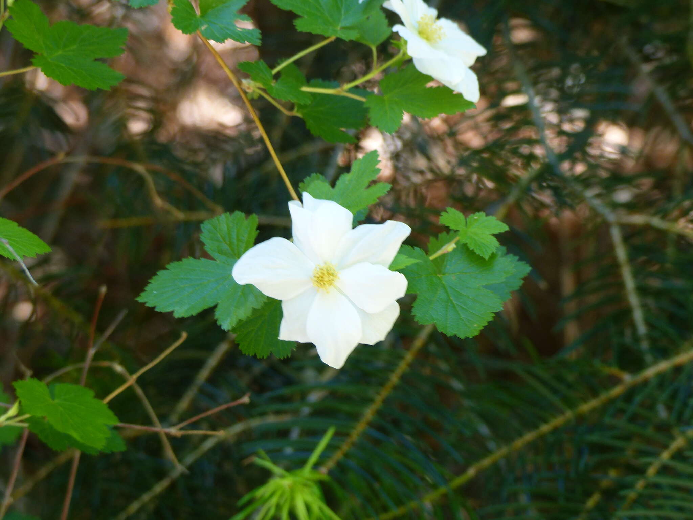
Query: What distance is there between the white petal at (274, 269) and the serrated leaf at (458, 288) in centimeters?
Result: approx. 5.3 centimetres
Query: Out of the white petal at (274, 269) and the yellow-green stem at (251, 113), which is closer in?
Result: the white petal
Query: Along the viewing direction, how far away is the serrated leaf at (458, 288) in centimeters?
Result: approx. 21.8 centimetres
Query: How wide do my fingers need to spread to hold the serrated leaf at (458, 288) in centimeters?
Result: approx. 3.2 centimetres
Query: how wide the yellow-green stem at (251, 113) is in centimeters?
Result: approx. 0.2 centimetres
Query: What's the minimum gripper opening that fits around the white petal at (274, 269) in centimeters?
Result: approx. 1.6 centimetres
